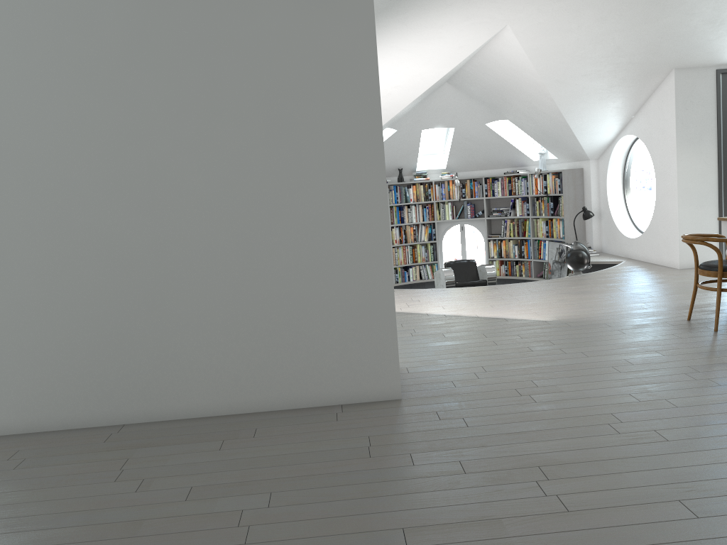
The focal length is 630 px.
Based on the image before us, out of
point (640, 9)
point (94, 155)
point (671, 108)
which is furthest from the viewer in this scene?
point (671, 108)

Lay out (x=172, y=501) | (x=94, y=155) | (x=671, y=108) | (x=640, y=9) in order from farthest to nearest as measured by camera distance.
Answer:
(x=671, y=108) → (x=640, y=9) → (x=94, y=155) → (x=172, y=501)

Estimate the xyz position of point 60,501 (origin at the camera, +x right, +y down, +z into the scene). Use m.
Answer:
(-1.35, 1.10, 2.80)

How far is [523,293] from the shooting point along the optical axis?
23.0 ft

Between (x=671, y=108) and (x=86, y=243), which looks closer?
(x=86, y=243)

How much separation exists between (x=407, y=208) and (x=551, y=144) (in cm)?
293

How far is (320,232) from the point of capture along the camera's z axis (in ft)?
12.1

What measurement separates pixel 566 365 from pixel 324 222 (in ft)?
6.36

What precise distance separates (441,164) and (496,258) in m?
2.07

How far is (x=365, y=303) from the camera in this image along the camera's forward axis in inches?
148

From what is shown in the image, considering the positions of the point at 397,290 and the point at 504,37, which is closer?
the point at 504,37

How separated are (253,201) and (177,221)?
46cm

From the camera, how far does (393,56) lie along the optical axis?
6.87m

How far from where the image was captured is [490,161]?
38.3 ft

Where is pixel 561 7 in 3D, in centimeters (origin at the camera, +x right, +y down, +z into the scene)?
(200, -248, 634)

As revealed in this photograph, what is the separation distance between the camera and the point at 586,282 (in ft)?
24.4

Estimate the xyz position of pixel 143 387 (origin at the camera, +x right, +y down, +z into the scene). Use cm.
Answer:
(-130, 79, 372)

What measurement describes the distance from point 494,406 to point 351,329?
3.07ft

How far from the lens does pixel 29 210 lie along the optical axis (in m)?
3.59

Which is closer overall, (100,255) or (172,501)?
(172,501)

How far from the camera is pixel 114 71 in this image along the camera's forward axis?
3.54 meters

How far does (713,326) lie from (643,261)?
3938 mm

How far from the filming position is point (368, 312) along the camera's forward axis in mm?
3754
